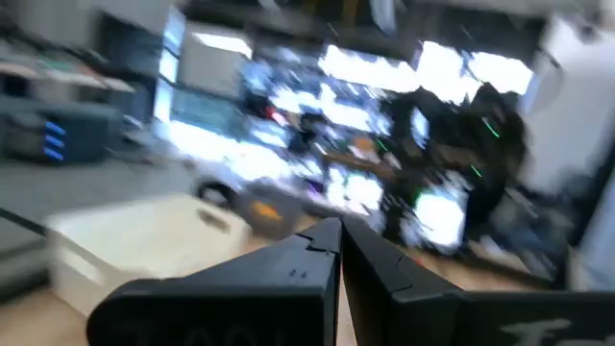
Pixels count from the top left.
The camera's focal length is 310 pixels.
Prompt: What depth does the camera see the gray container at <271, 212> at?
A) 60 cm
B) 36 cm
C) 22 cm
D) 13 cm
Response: A) 60 cm

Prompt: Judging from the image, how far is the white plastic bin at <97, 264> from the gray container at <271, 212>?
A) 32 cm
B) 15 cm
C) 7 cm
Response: A) 32 cm

